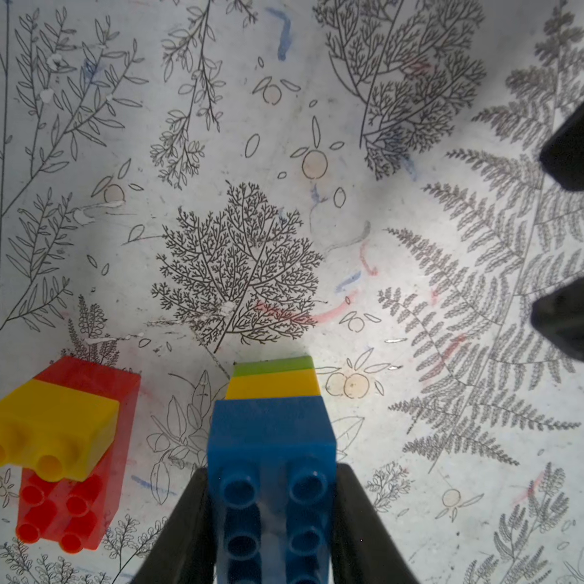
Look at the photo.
[request] Seen in this image, does the gripper lie left or right of the small yellow plastic brick at x=49, y=427?
[reply] Right.
[request] What horizontal direction, left or right, takes the small yellow plastic brick at x=49, y=427 to the blue brick at x=273, y=443 in this picture?
[reply] Right.
[request] Imagine sliding the green brick at x=293, y=363 to where the small yellow plastic brick at x=49, y=427 is: how far left/right, up/down and forward/back does it go, by the camera's axes?
[reply] Left by 73 mm, down by 11 mm and back by 31 mm.
[request] To be at the blue brick at x=273, y=443, must the green brick at x=293, y=363 go farther from the camera or closer to it?
[reply] Closer.
